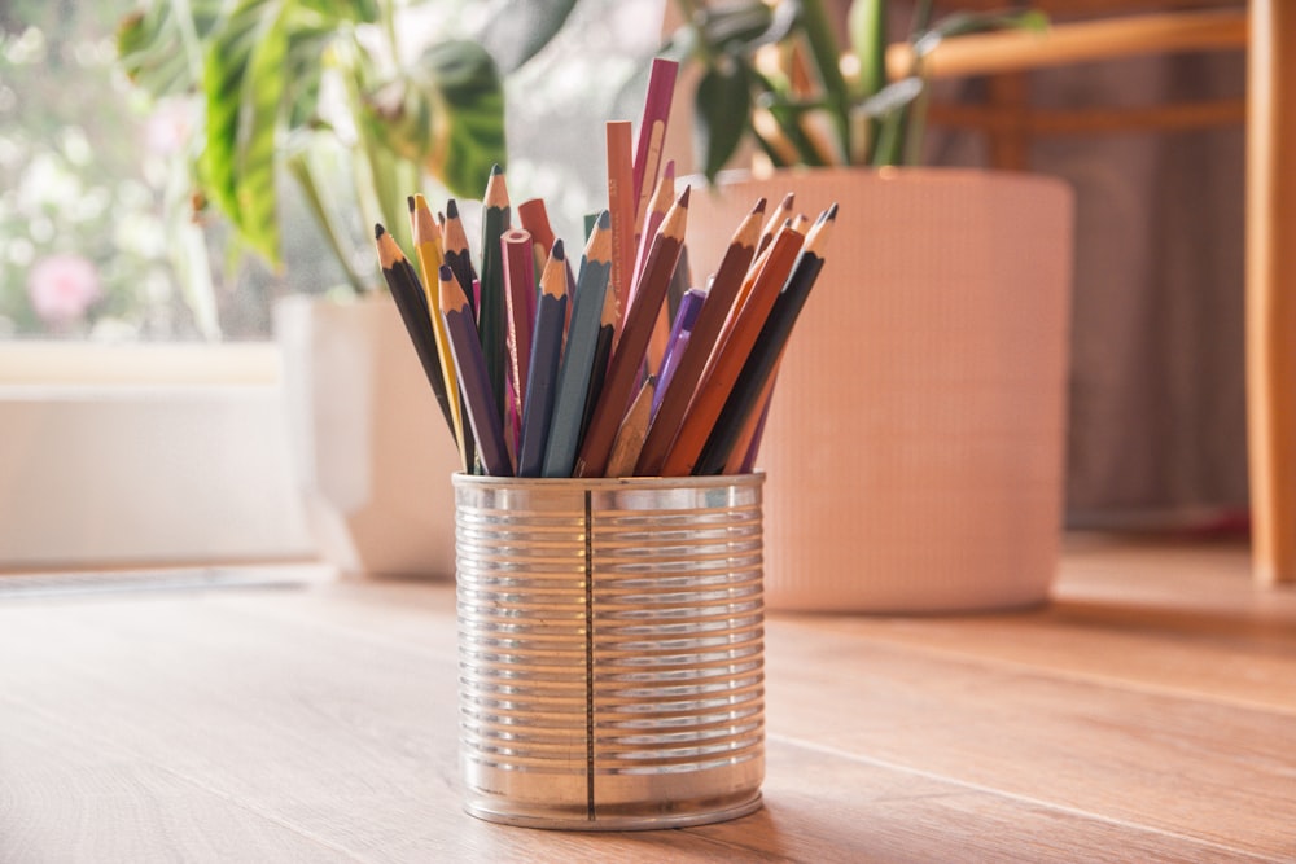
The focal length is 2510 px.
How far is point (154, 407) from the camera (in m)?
1.612
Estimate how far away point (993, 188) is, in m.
1.192
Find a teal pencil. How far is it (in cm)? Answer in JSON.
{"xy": [579, 350], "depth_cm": 64.2}
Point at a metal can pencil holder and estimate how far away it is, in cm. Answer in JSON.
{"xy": [609, 650], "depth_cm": 65.1}
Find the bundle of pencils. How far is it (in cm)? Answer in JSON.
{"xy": [604, 325], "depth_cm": 65.2}
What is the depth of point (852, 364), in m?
1.176
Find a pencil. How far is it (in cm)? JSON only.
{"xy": [633, 342], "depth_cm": 65.1}
